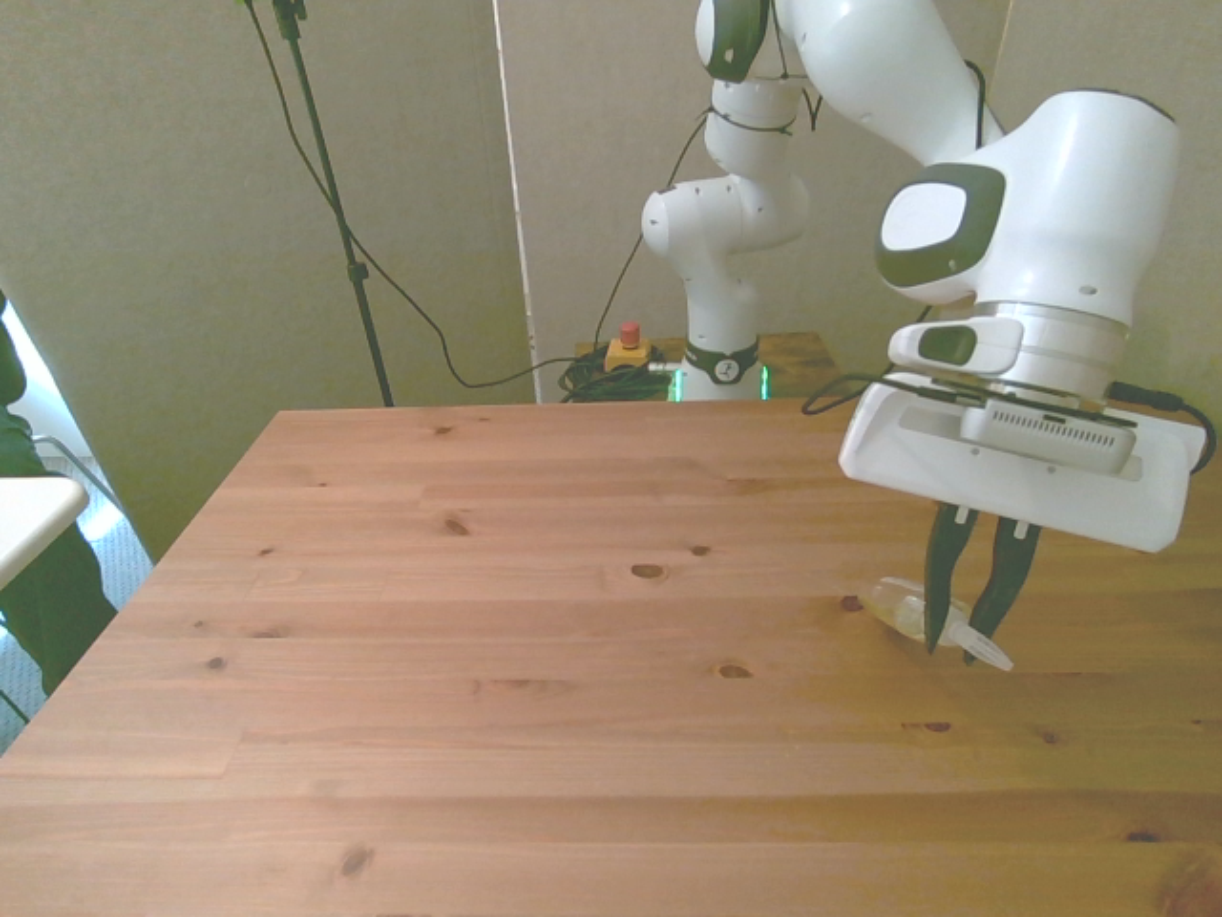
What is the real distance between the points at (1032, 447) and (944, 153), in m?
0.30
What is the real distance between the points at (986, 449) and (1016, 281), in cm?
10.1
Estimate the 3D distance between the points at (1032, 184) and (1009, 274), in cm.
5.2
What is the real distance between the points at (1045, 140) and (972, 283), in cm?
8.8
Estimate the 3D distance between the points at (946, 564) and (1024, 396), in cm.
11.5
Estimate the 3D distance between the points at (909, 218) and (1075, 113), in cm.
10.5
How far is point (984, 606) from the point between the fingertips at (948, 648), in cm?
3.9
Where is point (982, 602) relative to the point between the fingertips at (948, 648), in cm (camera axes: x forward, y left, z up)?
-1.8, -1.4, 3.4
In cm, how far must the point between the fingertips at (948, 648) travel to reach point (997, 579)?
5.8
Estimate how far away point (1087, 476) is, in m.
0.45
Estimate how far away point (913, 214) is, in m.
0.50
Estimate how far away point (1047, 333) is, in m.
0.42
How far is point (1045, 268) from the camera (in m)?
0.43
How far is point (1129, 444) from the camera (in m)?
0.44
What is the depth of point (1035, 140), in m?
0.44
